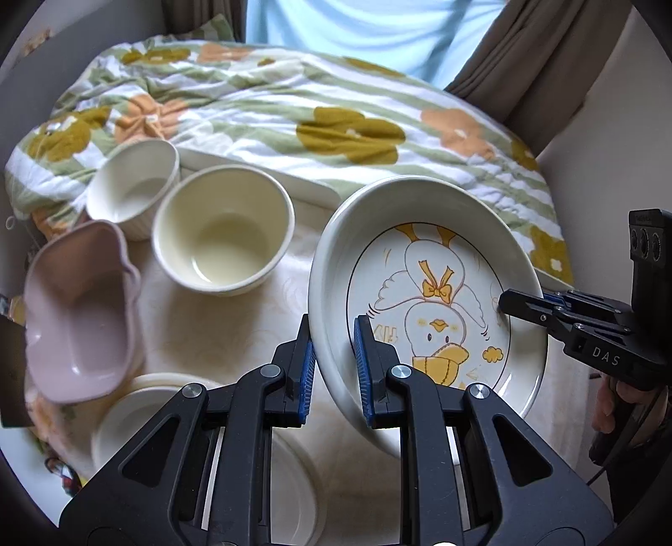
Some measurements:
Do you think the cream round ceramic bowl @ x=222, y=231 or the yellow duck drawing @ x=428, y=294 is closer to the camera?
the yellow duck drawing
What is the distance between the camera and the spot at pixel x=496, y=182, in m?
roughly 0.684 m
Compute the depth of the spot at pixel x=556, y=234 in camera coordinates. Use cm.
roughly 64.1 cm
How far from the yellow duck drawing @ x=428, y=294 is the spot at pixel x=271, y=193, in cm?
roughly 14.5 cm
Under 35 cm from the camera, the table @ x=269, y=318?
yes
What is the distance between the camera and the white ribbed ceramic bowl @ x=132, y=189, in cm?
roughly 22.5 cm
